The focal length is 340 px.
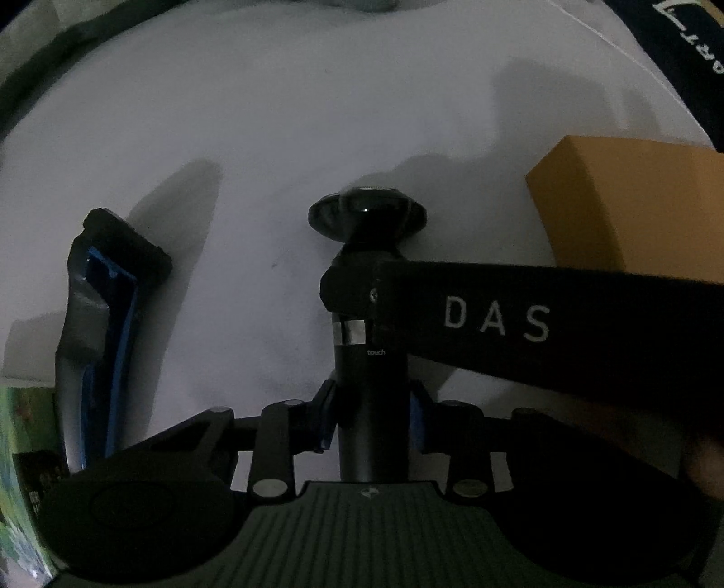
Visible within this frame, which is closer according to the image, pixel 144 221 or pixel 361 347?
pixel 361 347

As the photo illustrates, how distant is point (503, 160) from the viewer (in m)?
0.20

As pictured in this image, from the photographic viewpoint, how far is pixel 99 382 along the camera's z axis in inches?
5.07

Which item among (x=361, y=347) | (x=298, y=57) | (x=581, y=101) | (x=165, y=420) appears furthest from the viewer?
(x=581, y=101)

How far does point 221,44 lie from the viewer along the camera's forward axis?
19.5cm

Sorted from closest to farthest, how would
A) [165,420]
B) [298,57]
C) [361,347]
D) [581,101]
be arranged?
[361,347] → [165,420] → [298,57] → [581,101]

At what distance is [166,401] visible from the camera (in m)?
0.17

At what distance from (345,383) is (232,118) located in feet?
0.63

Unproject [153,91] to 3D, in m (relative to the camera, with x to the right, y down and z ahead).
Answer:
(-0.178, -0.177, 0.186)

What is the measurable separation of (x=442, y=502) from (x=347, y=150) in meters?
0.20

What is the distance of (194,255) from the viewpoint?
0.587ft

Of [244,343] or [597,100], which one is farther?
[597,100]

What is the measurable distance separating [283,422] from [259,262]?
0.12 metres

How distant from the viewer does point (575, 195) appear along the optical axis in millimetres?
153

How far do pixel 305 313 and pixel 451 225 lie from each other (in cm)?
10.0

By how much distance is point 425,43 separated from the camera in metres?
0.21

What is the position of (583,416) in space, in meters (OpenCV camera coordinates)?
(0.131, 0.067, 0.174)

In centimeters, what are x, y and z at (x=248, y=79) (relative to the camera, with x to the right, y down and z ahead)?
(-9.2, -17.0, 19.4)

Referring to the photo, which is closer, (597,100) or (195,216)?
(195,216)

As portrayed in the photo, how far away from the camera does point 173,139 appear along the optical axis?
0.18 meters

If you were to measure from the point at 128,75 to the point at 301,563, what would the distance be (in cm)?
35.4

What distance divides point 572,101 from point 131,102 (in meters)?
0.38

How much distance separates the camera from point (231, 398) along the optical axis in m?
0.17
